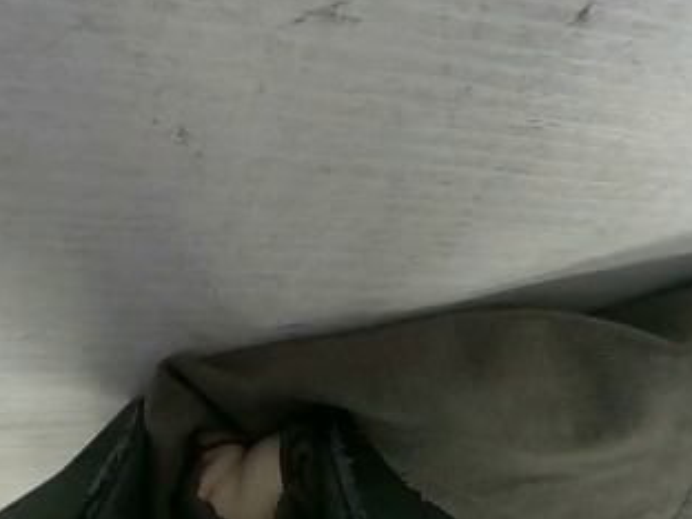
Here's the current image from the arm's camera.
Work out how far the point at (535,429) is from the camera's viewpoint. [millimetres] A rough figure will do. 134
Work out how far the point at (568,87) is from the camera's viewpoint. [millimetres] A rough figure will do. 94
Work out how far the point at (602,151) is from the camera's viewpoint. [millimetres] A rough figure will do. 105
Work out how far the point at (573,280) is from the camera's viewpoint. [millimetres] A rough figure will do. 133
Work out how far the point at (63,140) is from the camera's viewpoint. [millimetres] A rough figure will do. 86
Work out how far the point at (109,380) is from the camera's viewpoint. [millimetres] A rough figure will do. 135
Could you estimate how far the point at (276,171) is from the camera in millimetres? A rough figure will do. 97
